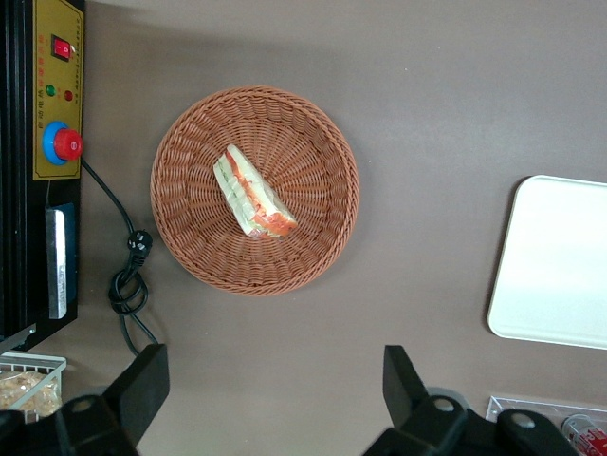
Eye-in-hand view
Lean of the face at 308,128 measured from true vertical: 28°
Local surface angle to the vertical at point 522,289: 89°
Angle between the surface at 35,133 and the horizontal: 89°
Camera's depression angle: 81°
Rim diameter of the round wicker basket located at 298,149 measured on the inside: 272 mm
